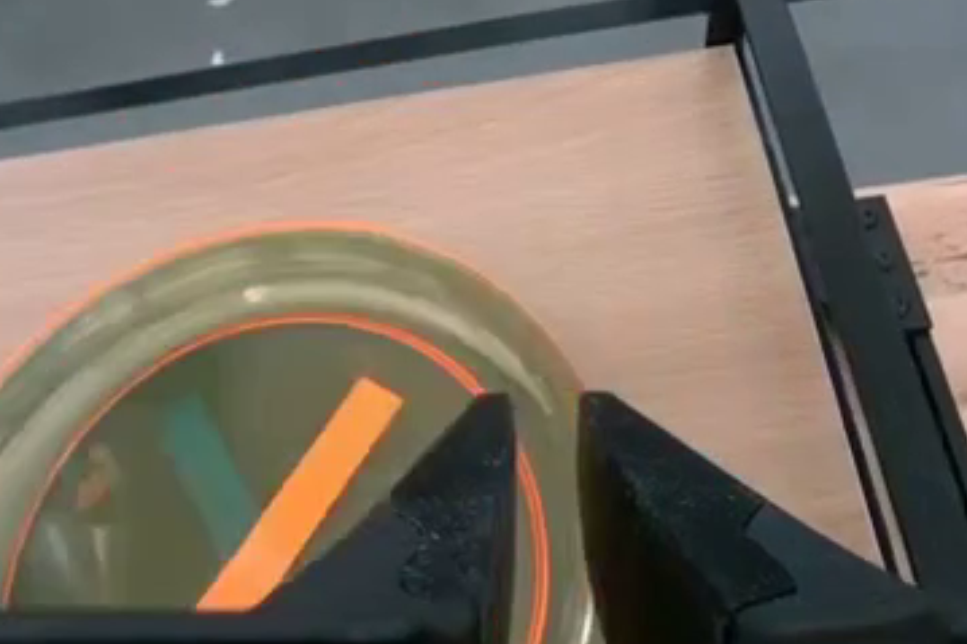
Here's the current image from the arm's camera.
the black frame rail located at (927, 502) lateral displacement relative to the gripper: right by 0.07 meters
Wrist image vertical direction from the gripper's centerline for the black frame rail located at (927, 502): down
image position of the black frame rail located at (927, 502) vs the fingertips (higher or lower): lower
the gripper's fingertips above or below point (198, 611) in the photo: above
